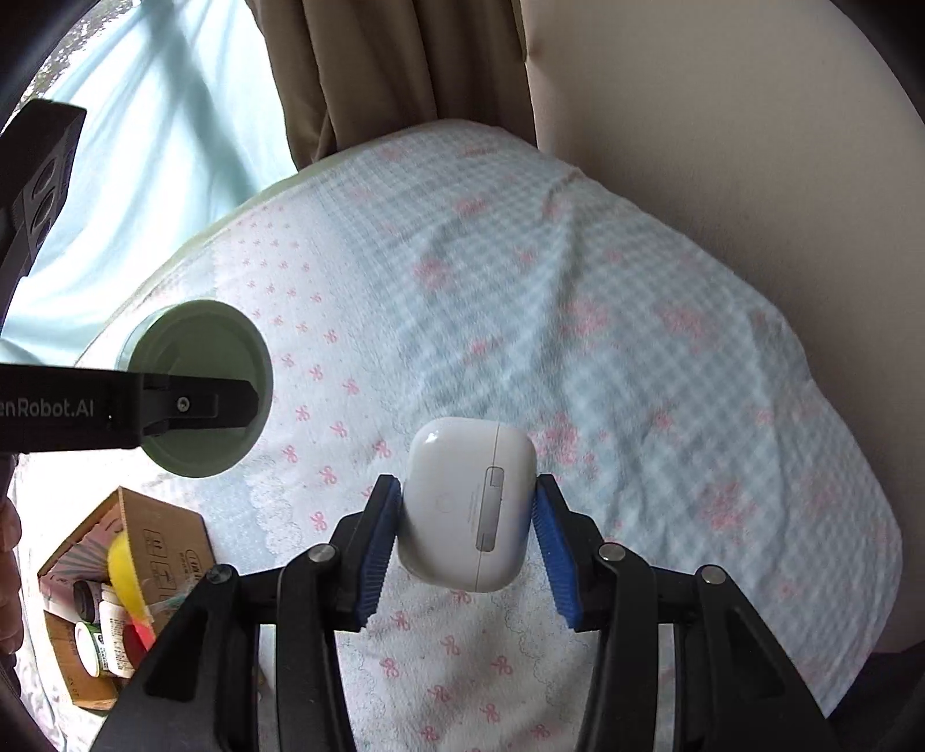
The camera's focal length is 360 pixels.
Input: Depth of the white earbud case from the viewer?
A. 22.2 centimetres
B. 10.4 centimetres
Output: B
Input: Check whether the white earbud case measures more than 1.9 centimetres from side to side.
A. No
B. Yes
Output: B
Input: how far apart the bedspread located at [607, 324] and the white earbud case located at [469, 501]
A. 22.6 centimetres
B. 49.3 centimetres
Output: A
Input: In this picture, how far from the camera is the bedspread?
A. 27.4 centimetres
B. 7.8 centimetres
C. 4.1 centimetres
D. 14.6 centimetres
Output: A
